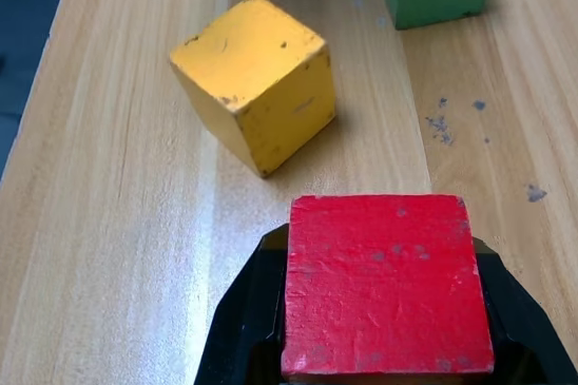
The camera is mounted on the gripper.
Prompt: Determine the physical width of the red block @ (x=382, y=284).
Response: Around 4.1 centimeters.

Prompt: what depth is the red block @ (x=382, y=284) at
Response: Around 8.7 centimeters.

